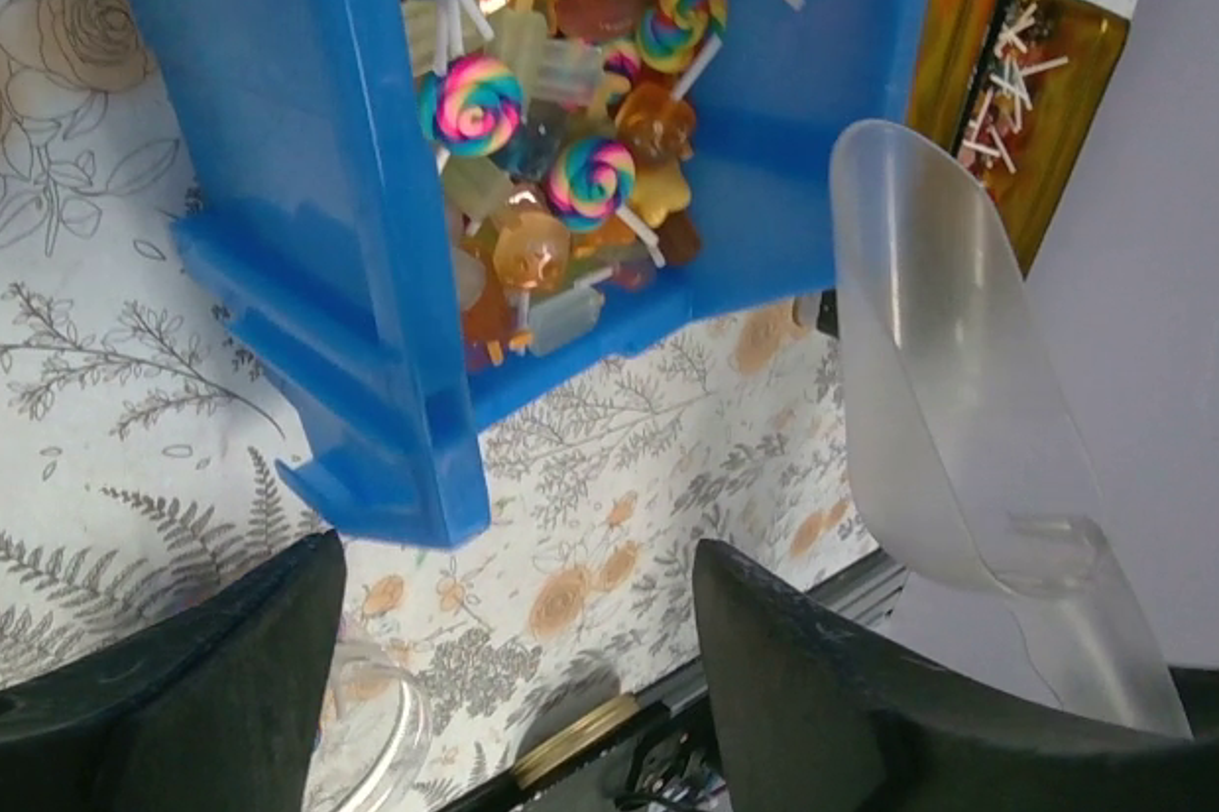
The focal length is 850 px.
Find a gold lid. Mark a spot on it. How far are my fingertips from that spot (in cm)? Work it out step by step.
Where the fingertips would meet: pixel (514, 554), depth ≈ 14.9 cm
Gold lid: pixel (575, 738), depth ≈ 45.9 cm
Forward = object depth − fingertip depth = 45.9 − 14.9 = 31.0 cm
Right of the fingertips ≈ 2.8 cm
Down from the fingertips ≈ 13.9 cm
Total distance = √(forward² + right² + down²) = √(31.0² + 2.8² + 13.9²) = 34.1 cm
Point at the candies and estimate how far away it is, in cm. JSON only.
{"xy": [567, 168], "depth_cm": 23.1}
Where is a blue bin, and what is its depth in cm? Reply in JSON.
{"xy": [299, 203], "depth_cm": 16.0}
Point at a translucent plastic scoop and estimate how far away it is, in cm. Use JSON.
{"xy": [948, 360], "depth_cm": 20.7}
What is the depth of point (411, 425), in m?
0.15
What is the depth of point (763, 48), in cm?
21.7
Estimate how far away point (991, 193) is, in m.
0.52
